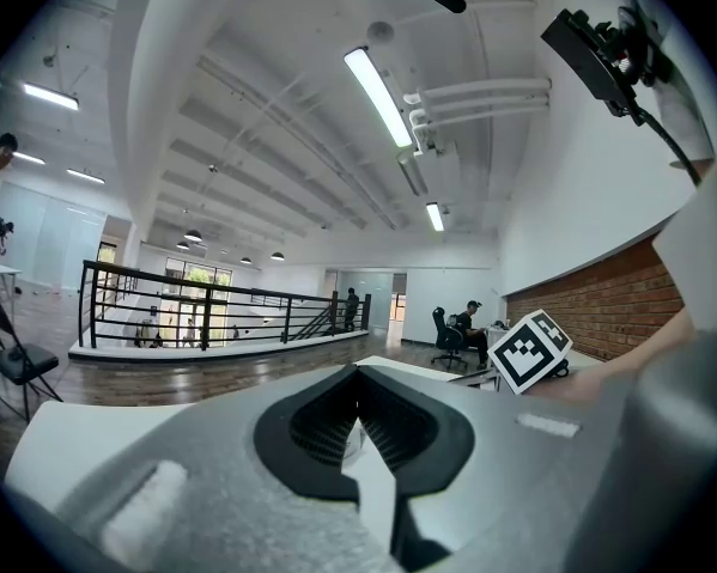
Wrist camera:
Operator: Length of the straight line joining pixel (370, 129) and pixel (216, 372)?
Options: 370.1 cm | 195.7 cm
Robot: 370.1 cm
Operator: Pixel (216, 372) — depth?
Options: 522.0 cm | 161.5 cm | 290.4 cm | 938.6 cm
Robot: 161.5 cm
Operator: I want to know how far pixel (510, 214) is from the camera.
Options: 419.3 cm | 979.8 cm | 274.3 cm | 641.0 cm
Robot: 274.3 cm
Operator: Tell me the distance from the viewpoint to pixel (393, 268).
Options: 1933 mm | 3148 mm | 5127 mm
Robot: 5127 mm
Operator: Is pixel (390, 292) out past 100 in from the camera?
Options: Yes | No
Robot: Yes
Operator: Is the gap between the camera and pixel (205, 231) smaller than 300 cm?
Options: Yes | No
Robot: No
